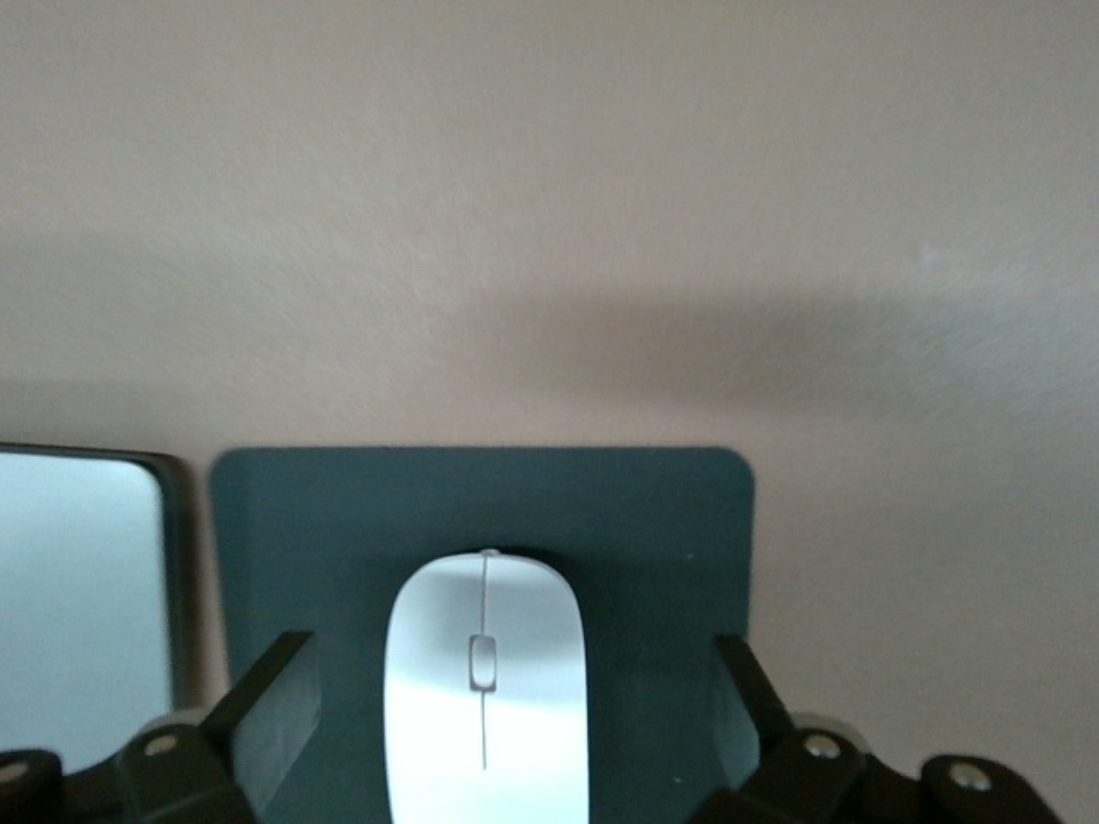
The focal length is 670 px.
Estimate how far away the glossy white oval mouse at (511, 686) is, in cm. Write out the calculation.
Actual size ≈ 5.6 cm
Edge pixels: (383, 689), (584, 685)
Size in the image = √((584 − 383)² + (689 − 685)²) = 201 px
Depth = focal length × actual size / size in the image = 670 × 5.6 / 201 = 18.7 cm
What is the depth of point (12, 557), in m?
0.192
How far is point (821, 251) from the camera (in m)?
0.180
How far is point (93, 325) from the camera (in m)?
0.191
